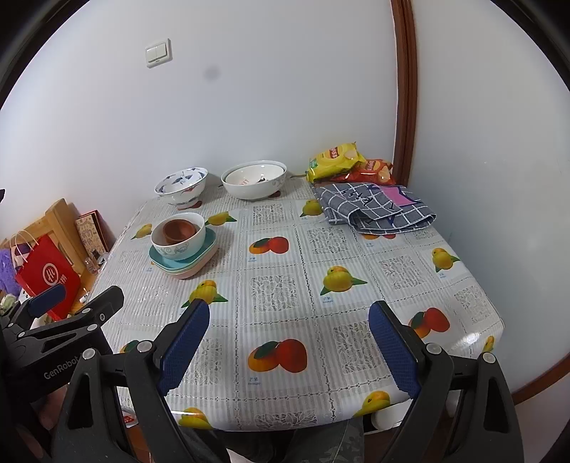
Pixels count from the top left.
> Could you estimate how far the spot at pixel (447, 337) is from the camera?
Around 26.5cm.
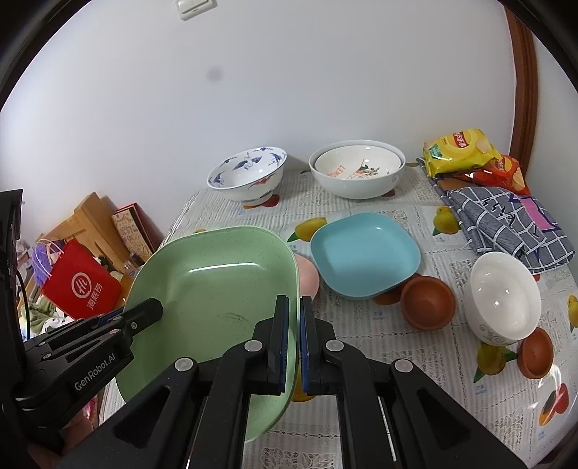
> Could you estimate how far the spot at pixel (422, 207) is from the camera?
Around 35.6cm.
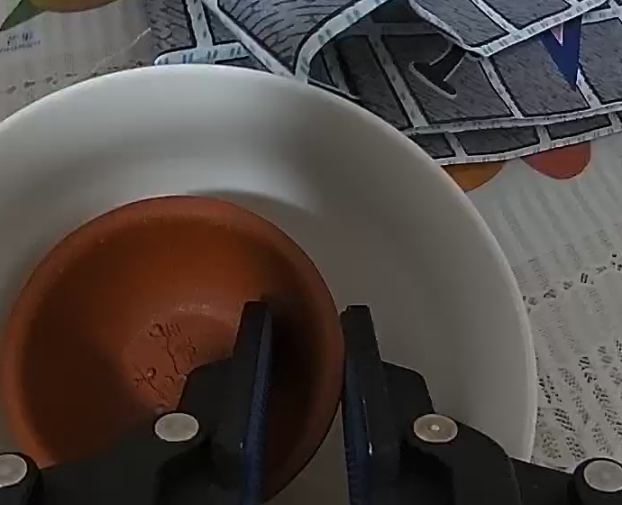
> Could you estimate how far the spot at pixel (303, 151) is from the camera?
Around 11.9cm.
